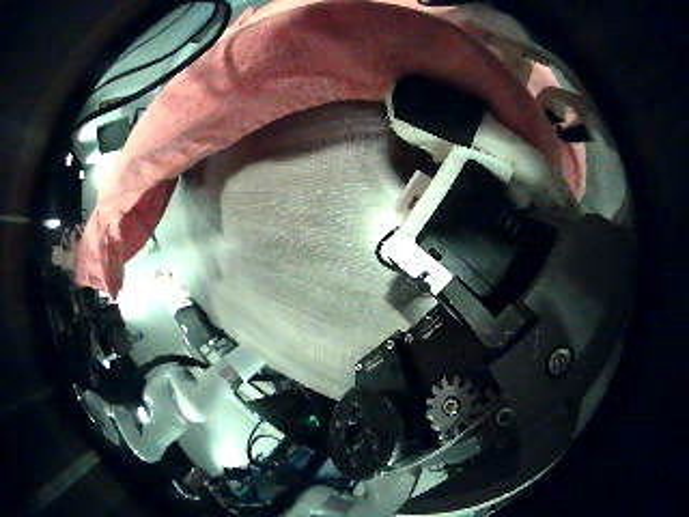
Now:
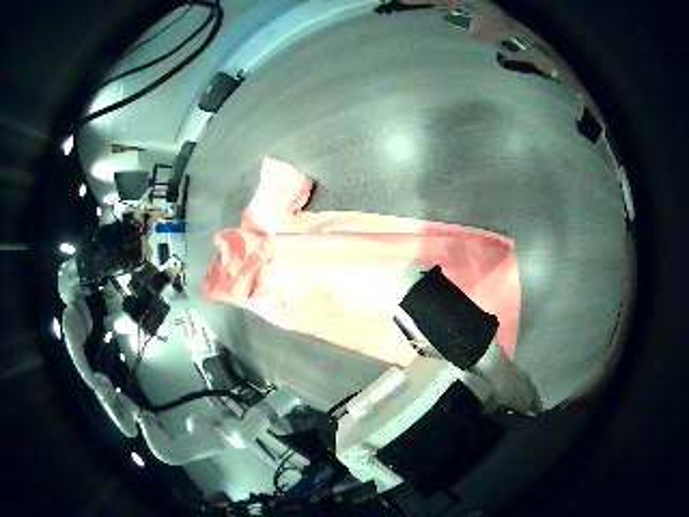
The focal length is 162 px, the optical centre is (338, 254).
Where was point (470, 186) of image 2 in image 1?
out of view
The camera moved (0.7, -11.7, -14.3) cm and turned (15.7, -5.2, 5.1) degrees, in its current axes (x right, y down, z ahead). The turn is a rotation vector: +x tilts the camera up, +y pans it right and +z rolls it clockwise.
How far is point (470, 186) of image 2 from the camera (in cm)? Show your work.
Match in image 1: out of view, so can't triangulate
Depth by eye ≈ 15.3 cm
